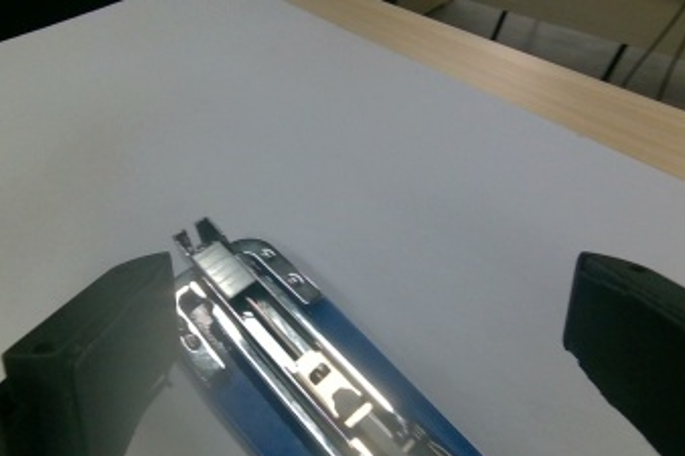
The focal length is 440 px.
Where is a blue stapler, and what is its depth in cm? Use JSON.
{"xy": [337, 424], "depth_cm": 12.2}
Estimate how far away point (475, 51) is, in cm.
35.2
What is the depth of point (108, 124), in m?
0.28
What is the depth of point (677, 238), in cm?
19.4
